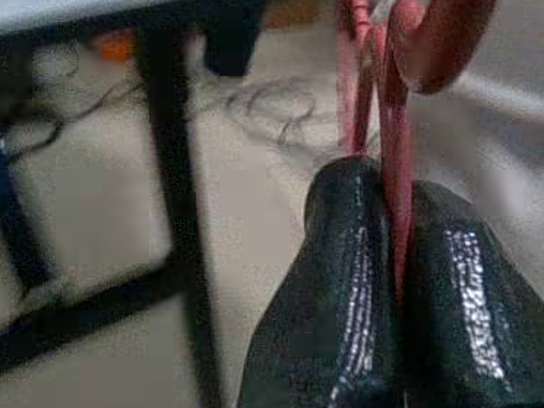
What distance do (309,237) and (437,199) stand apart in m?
0.02

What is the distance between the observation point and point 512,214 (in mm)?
367

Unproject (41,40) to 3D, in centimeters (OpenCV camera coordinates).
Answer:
(-9.5, -6.8, 25.2)

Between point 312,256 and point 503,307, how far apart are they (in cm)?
2.3

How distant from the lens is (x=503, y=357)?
58 mm

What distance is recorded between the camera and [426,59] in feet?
0.20

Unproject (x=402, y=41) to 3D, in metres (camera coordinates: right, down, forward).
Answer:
(0.015, -0.019, 0.066)

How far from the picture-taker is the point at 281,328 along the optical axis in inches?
2.61

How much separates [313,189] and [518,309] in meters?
0.03

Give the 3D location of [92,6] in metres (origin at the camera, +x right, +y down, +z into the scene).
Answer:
(-0.078, -0.087, 0.263)

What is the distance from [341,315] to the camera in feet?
0.21

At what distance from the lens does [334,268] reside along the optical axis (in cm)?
6.8

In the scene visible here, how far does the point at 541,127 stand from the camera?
0.33m

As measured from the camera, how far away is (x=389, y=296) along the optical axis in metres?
0.07

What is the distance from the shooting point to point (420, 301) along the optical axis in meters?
0.07

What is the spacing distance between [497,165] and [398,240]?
1.031 ft

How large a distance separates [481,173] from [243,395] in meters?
0.34

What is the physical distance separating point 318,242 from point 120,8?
0.23 m
